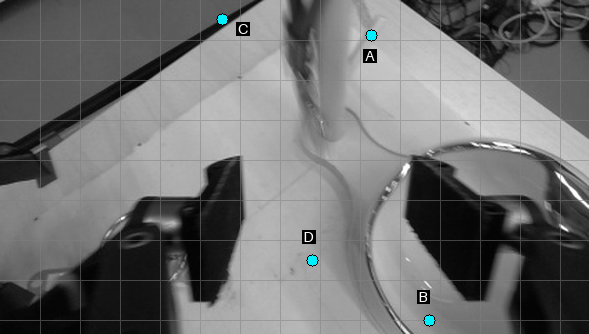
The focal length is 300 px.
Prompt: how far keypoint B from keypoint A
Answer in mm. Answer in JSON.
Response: {"value_mm": 199}

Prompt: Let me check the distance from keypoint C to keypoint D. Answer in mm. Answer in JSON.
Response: {"value_mm": 1206}

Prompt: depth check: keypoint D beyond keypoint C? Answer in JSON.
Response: {"value": false}

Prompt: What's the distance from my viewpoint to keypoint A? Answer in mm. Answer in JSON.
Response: {"value_mm": 204}

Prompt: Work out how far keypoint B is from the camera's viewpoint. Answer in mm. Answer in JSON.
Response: {"value_mm": 205}

